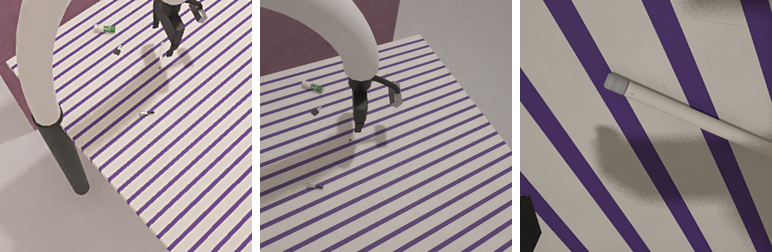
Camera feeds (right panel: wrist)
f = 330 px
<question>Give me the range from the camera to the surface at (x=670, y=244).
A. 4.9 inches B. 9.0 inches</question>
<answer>B.</answer>
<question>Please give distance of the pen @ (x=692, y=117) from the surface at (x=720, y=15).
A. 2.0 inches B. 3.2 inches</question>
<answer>A.</answer>
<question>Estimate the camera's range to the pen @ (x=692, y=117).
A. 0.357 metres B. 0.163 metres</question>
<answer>B.</answer>
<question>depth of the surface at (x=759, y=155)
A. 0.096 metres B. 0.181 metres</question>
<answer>B.</answer>
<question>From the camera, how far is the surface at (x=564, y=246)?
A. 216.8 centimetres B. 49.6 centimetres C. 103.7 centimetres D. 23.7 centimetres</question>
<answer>D.</answer>
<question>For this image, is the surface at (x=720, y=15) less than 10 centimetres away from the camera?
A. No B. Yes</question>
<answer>A.</answer>
